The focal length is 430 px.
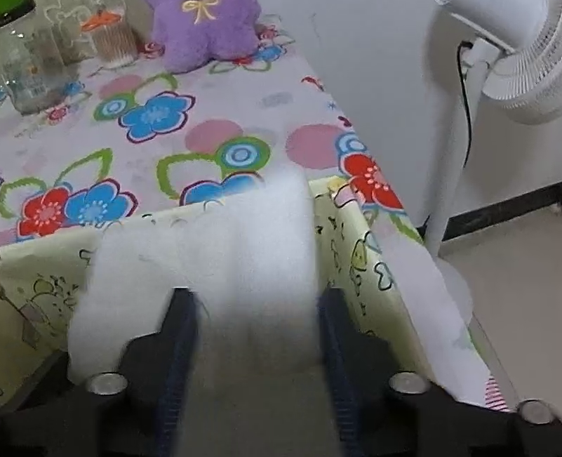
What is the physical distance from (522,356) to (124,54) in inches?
41.95

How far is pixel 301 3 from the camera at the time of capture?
0.606 m

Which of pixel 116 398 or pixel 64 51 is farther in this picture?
pixel 64 51

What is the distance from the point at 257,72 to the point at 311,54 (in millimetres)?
248

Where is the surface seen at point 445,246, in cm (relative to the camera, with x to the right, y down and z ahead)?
(47.3, 5.6, 117.9)

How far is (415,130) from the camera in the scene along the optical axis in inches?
33.03

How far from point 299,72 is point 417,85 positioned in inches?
15.82

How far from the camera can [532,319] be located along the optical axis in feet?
3.226

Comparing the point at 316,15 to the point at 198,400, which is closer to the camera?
the point at 198,400

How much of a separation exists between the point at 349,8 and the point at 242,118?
36.6 cm

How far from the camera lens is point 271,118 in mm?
399

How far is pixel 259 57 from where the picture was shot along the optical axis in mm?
492

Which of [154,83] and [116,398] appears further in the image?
[154,83]

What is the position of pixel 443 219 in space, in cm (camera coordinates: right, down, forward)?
(32.8, -1.4, 83.3)

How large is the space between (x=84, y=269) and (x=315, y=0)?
0.581 meters

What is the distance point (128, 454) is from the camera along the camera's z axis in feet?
0.217

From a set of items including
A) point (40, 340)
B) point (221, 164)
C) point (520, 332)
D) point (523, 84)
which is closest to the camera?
point (40, 340)

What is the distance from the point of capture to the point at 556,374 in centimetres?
87.1

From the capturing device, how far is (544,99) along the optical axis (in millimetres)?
494

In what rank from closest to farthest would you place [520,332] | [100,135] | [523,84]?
[100,135]
[523,84]
[520,332]

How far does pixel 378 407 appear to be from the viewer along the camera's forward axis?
0.077 meters

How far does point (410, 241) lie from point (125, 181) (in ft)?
0.787

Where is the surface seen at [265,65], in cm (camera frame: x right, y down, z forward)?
(-1.7, -18.8, 47.5)
